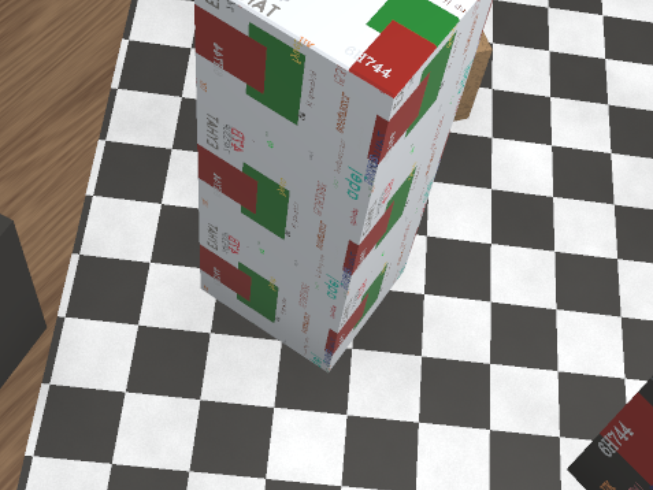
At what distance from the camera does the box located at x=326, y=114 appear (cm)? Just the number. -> 33.2
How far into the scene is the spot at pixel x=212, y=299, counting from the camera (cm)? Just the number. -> 49.5
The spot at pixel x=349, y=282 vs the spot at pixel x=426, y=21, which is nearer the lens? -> spot at pixel x=426, y=21
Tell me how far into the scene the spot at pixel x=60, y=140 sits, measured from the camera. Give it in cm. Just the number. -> 53.1
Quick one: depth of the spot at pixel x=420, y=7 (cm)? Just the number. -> 32.3
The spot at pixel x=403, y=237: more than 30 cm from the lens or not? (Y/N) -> Y
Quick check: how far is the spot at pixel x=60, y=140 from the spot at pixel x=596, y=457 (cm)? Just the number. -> 29.5
